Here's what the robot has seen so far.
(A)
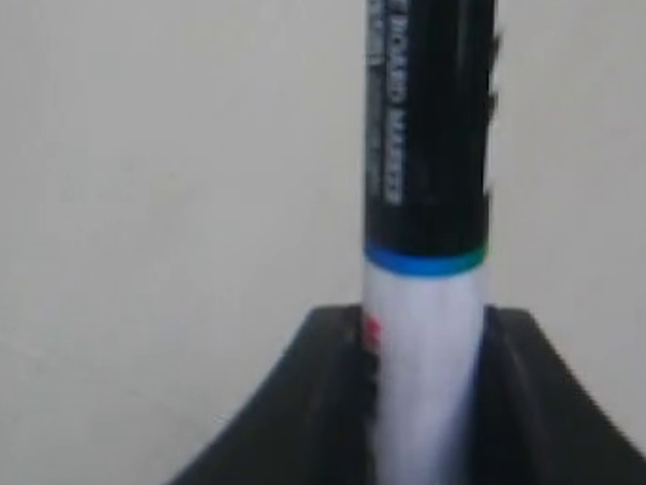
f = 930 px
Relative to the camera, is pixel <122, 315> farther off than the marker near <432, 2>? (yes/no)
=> Yes
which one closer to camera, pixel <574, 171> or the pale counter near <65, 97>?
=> Pixel <574, 171>
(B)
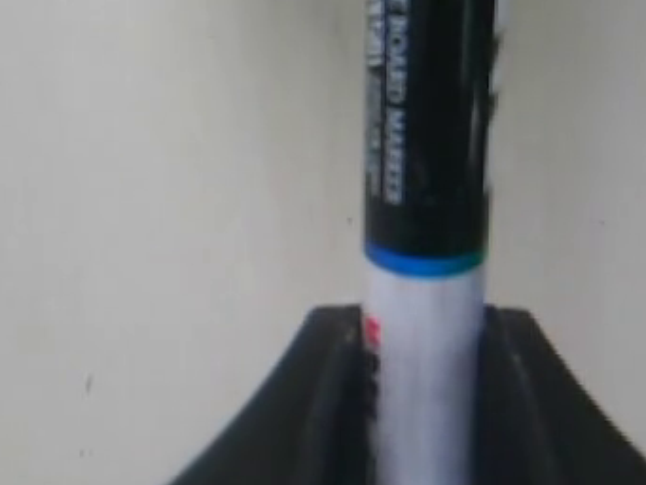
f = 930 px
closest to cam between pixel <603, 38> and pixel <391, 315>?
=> Pixel <391, 315>
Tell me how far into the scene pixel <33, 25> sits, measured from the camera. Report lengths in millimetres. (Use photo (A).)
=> Approximately 314 mm
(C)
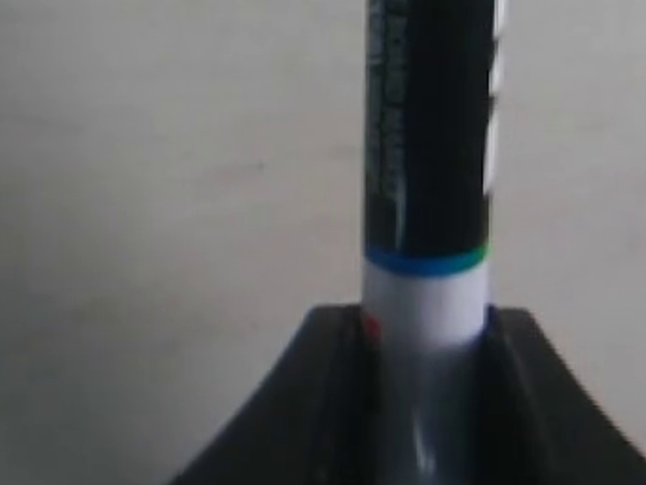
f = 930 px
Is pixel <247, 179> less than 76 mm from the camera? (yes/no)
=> No
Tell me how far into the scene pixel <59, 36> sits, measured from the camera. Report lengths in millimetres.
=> Approximately 131 mm
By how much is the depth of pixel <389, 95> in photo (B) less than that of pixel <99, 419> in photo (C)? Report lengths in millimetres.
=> 58 mm
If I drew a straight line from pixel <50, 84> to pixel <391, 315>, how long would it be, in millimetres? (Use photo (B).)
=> Approximately 104 mm
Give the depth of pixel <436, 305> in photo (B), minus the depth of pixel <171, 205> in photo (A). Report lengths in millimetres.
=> -257 mm
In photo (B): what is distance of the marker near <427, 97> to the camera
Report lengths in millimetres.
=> Approximately 86 mm
